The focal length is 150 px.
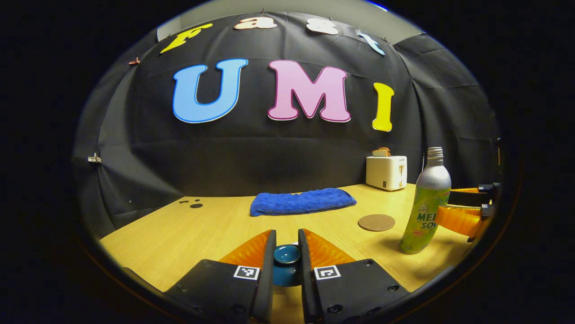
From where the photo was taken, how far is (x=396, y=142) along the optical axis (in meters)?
0.636

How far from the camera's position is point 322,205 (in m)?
0.422

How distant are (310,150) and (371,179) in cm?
37.0

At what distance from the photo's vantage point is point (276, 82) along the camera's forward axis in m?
0.488

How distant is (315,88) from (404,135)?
61.3 cm

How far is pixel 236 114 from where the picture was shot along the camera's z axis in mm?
493

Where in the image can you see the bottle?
(426,202)

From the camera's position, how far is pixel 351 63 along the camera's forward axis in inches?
20.02

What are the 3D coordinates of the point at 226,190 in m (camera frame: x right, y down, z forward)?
(-0.261, 0.124, 0.580)

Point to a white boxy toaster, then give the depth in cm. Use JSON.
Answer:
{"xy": [386, 172], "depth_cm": 51.8}

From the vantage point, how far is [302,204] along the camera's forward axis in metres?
0.436

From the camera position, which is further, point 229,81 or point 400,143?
point 400,143

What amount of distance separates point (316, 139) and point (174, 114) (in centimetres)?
61.0

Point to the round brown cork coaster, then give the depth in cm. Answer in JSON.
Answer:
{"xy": [376, 222], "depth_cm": 27.0}

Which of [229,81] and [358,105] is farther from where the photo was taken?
[358,105]

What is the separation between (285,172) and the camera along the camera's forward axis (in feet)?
1.985

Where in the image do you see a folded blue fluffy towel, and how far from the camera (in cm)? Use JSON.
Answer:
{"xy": [302, 201], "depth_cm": 46.3}

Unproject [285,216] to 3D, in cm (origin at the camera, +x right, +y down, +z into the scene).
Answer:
(-0.3, 17.3, 40.4)

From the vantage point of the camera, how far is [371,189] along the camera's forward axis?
0.599 metres

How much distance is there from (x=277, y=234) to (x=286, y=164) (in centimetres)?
35.4
